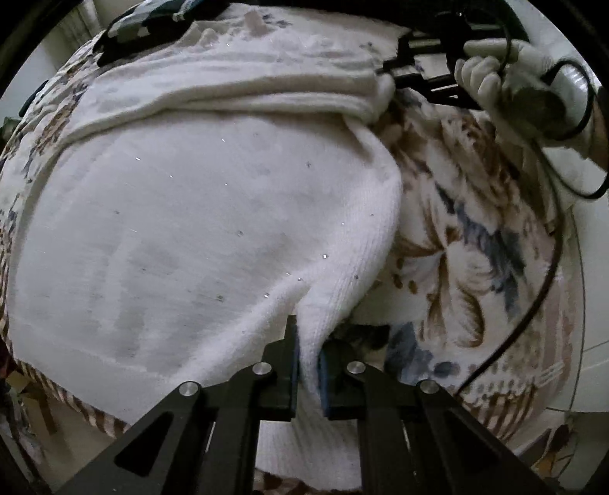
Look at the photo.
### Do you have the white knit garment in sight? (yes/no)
Yes.

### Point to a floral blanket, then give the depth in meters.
column 470, row 244, 0.18 m

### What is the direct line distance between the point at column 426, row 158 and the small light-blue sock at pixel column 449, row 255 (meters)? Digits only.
No small light-blue sock in view.

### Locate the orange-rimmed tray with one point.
Not found.

